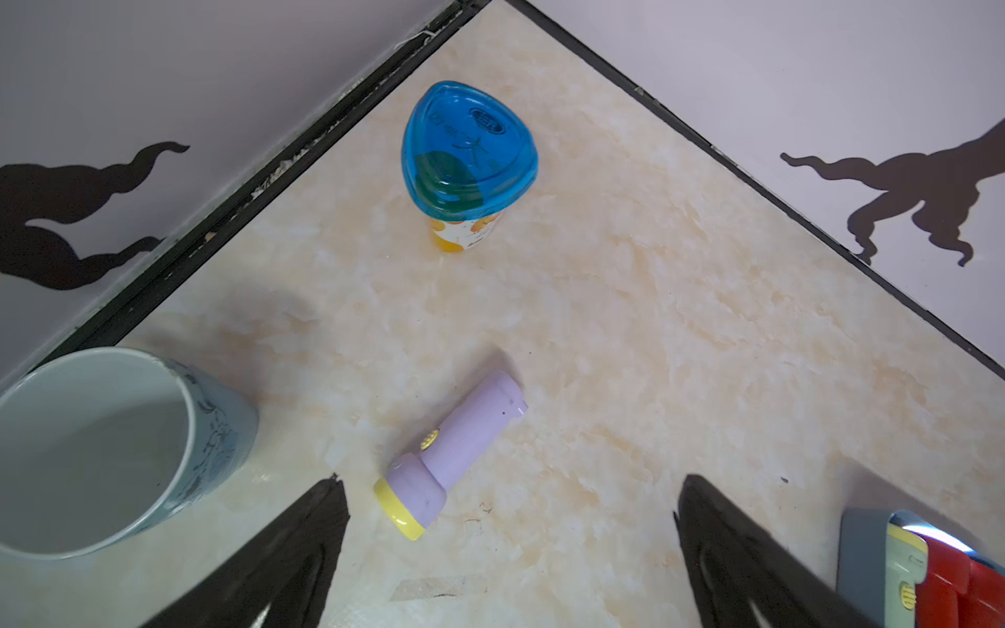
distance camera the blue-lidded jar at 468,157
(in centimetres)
23.6 cm.
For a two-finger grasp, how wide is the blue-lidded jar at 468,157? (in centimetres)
8.5 cm.
